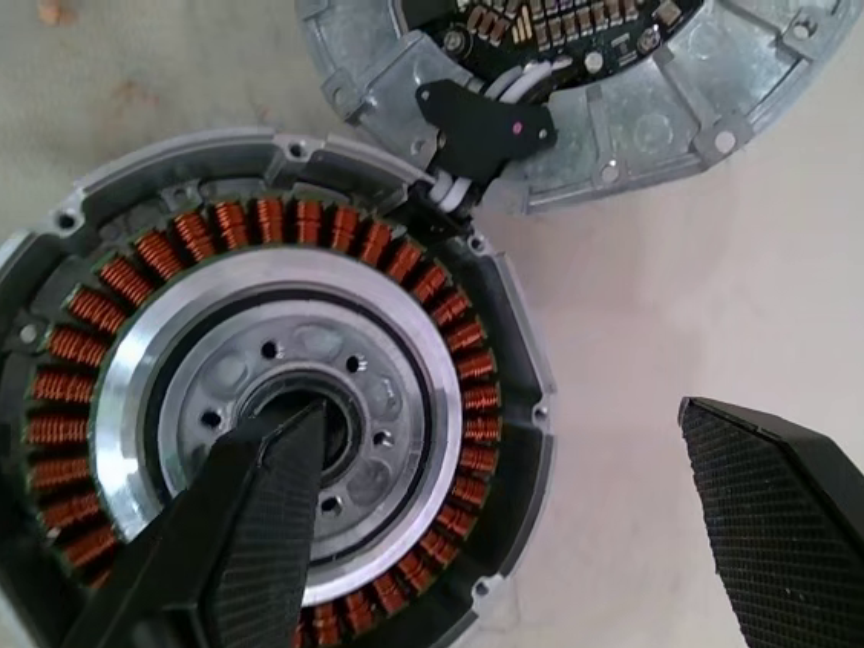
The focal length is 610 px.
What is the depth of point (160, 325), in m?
0.087
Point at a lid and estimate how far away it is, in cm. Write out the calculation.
Location: (662, 85)
Edges: (334, 106), (786, 106)
Size in the image = 786 - 334 = 452 px
Physical size ≈ 6.9 cm
Depth = focal length · physical size / size in the image = 610 · 6.9 / 452 = 9.3 cm
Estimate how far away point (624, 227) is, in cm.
13.1
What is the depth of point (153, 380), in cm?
8.8
